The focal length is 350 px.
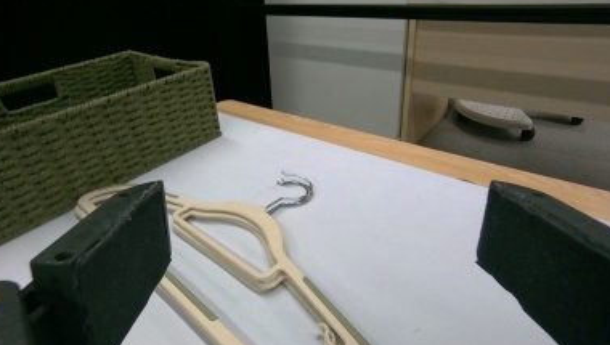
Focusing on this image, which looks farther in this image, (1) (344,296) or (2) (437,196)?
(2) (437,196)

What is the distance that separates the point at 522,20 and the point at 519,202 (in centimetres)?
103.1

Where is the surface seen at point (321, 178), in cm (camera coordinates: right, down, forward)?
(2.1, 0.8, 45.4)

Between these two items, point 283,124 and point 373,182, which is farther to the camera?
point 283,124

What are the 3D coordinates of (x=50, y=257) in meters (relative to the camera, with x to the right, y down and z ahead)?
(-0.044, 0.015, 0.059)

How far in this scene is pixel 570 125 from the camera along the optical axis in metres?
1.818

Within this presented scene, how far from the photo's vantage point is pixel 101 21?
897mm

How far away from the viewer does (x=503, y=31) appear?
1.230m

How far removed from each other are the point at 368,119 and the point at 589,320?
5.472 feet

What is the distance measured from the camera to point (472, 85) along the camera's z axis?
4.502 feet

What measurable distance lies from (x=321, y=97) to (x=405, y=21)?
1.800 feet

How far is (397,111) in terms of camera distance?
1578 mm

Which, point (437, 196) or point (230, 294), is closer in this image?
point (230, 294)

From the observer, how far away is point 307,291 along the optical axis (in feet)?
0.984

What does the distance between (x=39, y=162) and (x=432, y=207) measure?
449 millimetres

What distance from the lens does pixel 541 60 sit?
1199 mm

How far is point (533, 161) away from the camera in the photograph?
156.8cm
